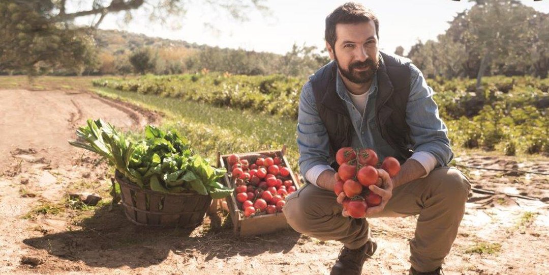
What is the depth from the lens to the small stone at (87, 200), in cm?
405.5
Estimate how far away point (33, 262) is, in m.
2.705
